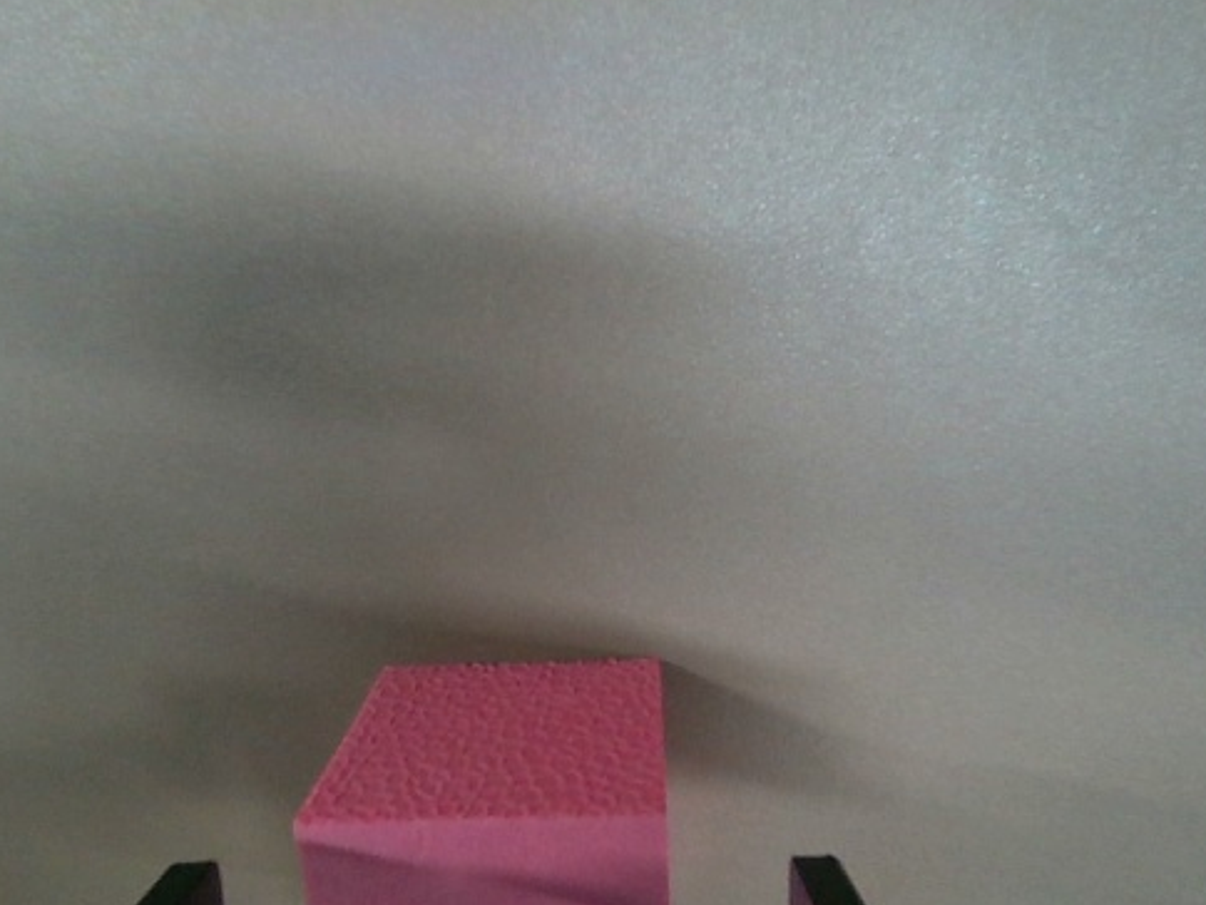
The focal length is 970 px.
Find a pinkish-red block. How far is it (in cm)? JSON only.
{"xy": [481, 829], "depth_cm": 14.8}
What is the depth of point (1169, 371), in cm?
17.8
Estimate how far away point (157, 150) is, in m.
0.181
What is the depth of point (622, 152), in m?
0.175
